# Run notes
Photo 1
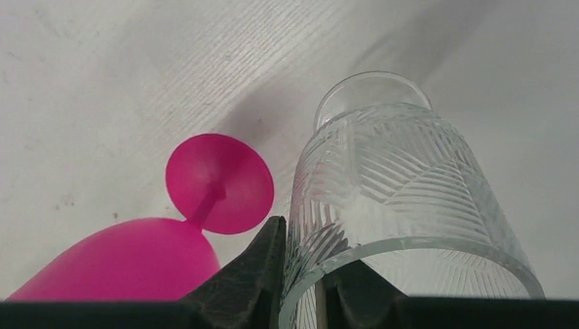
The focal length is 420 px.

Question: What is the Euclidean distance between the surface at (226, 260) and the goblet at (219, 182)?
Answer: 66 millimetres

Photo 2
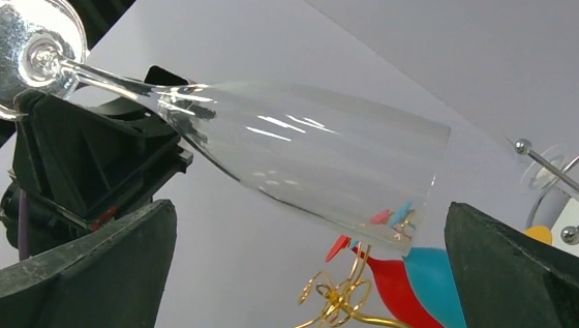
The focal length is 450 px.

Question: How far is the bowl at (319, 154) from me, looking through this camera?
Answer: 169 millimetres

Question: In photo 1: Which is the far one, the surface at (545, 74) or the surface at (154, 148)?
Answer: the surface at (154, 148)

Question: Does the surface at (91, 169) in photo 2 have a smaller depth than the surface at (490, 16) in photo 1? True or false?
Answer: false

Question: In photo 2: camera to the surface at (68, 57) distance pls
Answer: 247 millimetres

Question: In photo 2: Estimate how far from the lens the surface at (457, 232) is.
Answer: 135 millimetres

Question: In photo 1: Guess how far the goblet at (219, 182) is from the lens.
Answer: 280 millimetres

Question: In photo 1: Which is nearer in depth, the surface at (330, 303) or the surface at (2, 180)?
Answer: the surface at (330, 303)

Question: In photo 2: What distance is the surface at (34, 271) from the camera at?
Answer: 90 millimetres

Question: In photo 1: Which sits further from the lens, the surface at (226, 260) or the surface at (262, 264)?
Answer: the surface at (226, 260)

